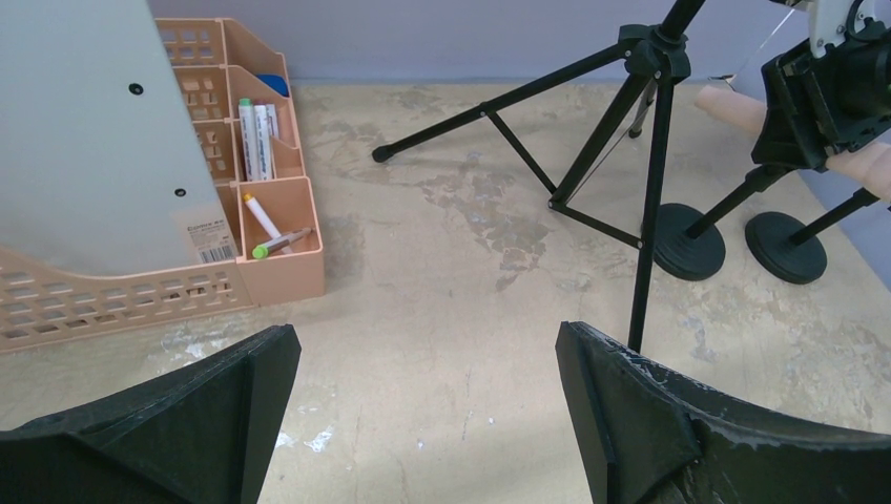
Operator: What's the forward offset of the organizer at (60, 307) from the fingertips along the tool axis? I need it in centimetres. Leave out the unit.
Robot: 12.4
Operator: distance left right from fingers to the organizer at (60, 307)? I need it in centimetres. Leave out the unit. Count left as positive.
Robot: 29.7
